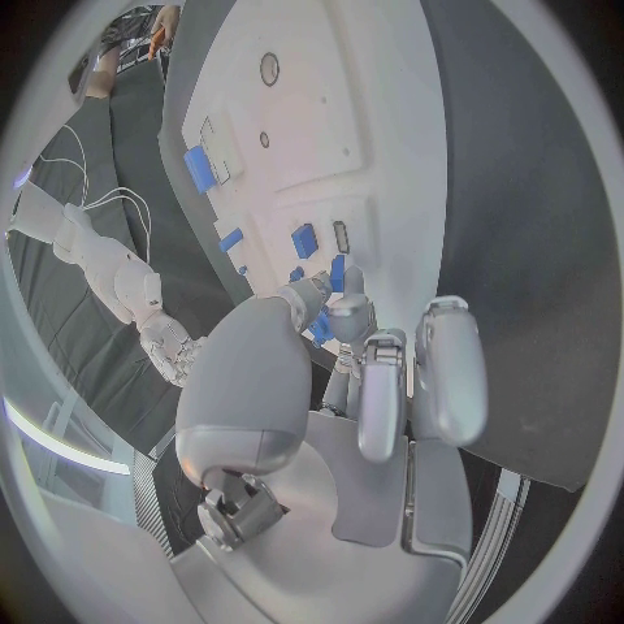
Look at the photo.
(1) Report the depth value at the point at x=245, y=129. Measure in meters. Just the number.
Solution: 0.132
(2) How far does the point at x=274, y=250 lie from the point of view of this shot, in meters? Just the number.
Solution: 0.237
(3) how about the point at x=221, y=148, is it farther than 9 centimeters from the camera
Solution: Yes
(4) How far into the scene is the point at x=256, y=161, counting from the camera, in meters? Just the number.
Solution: 0.151
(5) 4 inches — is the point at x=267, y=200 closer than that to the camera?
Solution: No
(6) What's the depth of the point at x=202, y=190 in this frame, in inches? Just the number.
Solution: 8.6
